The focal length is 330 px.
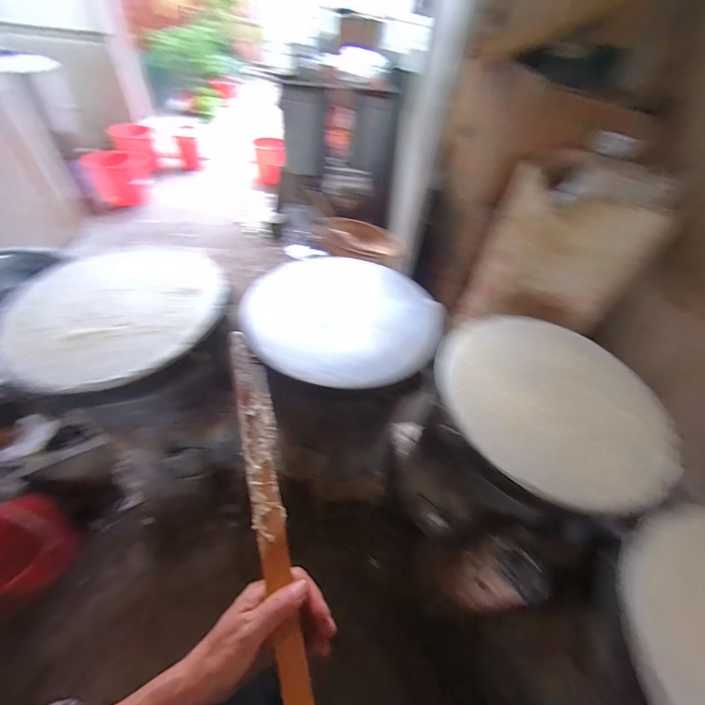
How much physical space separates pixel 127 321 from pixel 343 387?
41.9cm

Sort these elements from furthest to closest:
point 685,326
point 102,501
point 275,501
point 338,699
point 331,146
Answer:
point 331,146 > point 102,501 > point 338,699 > point 685,326 > point 275,501

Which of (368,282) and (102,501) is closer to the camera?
(368,282)

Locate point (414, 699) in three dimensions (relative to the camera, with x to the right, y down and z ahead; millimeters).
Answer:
(148, 832, 798)

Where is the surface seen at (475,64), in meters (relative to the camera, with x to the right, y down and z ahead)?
(0.351, -0.824, 0.951)

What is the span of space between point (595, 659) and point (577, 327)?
638mm

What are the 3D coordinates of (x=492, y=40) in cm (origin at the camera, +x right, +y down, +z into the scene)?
(37.7, -83.8, 89.4)

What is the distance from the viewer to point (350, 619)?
101.8cm

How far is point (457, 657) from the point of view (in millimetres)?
775

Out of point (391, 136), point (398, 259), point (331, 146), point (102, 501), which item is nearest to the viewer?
point (102, 501)

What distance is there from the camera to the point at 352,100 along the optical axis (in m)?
1.88

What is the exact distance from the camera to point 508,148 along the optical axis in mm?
1005

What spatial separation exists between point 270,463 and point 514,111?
44.81 inches

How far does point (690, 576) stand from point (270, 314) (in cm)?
79.0

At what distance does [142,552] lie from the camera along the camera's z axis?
112.5 centimetres

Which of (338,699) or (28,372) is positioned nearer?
(28,372)

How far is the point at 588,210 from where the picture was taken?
0.73 meters

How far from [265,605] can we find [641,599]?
1.495 ft

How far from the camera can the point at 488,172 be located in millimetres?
1084

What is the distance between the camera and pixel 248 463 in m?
0.35

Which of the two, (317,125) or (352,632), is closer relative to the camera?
(352,632)

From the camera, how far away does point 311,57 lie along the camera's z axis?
1.74 meters

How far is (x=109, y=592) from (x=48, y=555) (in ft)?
0.71
